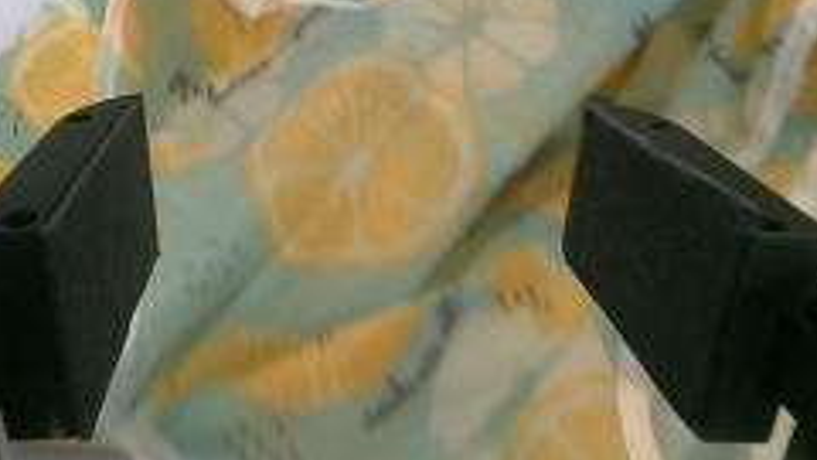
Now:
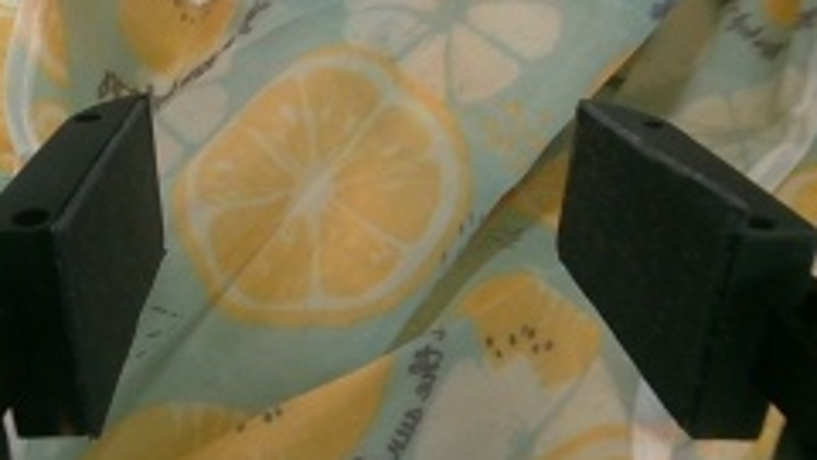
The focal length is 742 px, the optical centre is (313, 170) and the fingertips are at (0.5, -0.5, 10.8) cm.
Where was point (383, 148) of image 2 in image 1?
[412, 132]
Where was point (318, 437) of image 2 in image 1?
[360, 359]
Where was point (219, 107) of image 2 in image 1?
[276, 98]
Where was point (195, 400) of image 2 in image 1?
[259, 324]
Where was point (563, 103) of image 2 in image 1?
[561, 100]
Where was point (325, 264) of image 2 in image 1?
[365, 221]
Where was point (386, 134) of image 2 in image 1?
[414, 121]
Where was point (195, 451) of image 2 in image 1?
[261, 364]
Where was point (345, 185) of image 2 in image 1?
[381, 161]
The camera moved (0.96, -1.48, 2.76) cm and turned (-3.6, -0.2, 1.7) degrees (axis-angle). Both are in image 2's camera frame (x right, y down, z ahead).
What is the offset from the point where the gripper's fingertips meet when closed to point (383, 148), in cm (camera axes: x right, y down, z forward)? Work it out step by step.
Match in image 1: (412, 132)
Lens distortion: small
Corrected for the turn = (412, 132) rotated by (3.6, 0.2, -1.7) degrees = (413, 82)
Parallax in y = 82 - 148 = -66 px
Pixels from centre = 82 - 170 = -88 px
Depth = (focal length * move down - pixels from centre * move ahead) / parallax = (742 * (-1.48) - (-88) * 2.76) / (-66) = (-1098.16 - (-242.88)) / (-66) = -855.28 / (-66) = 13.0 cm
Right of the camera = (x - centre x) * depth / focal length = (383 - 313) * 13.0 / 742 = 1.2 cm
Down from the camera = (y - centre y) * depth / focal length = (148 - 170) * 13.0 / 742 = -0.4 cm
Offset = (right, down, depth) - fingertips = (1.2, -0.4, 13.0) - (0.5, -0.5, 10.8) = (0.7, 0.1, 2.2) cm
Would the fingertips close on that exact spot? no
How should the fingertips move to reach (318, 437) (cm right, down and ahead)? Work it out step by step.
Match in image 1: (360, 359)
Lens distortion: small
Corrected for the turn = (360, 359) rotated by (3.6, 0.2, -1.7) degrees = (367, 309)
Parallax in y = 309 - 437 = -128 px
Pixels from centre = 309 - 170 = 139 px
Depth = (focal length * move down - pixels from centre * move ahead) / parallax = (742 * (-1.48) - 139 * 2.76) / (-128) = (-1098.16 - 383.64) / (-128) = -1481.8 / (-128) = 11.6 cm
Right of the camera = (x - centre x) * depth / focal length = (318 - 313) * 11.6 / 742 = 0.1 cm
Down from the camera = (y - centre y) * depth / focal length = (437 - 170) * 11.6 / 742 = 4.2 cm
Offset = (right, down, depth) - fingertips = (0.1, 4.2, 11.6) - (0.5, -0.5, 10.8) = (-0.4, 4.7, 0.8) cm
Would the fingertips close on that exact spot? no
